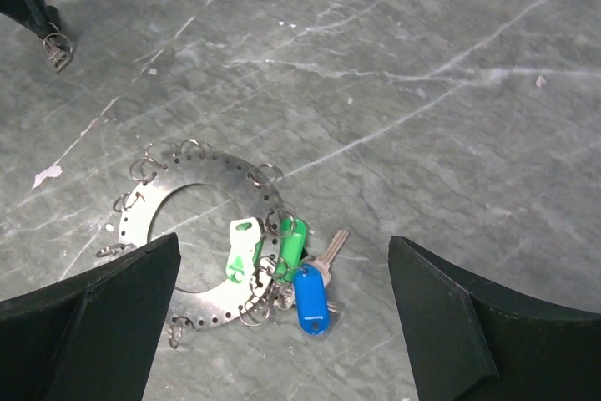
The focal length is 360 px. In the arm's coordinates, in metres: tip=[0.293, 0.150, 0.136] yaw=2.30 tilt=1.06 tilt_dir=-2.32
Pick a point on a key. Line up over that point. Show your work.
Key: pixel (321, 262)
Spot straight below the gripper: (319, 254)
Gap right in the image ≈ 0.002 m
Gap up in the image ≈ -0.007 m
Image right, in the arm's axes = (cos(yaw), sin(yaw)) = (cos(2.30), sin(2.30)) = (-0.666, 0.746)
Image up, in the arm's axes = (-sin(yaw), cos(yaw)) = (-0.746, -0.666)
Move = gap right × image right + gap up × image up = 0.002 × (-0.666, 0.746) + (-0.007) × (-0.746, -0.666) = (0.004, 0.006) m
Goal = tip + move = (0.293, 0.150) + (0.004, 0.006) = (0.297, 0.156) m
Distance to move = √(0.004² + 0.006²) = 0.007 m
Lined up before the move (within 0.02 m)? 0.007 < 0.02, so yes
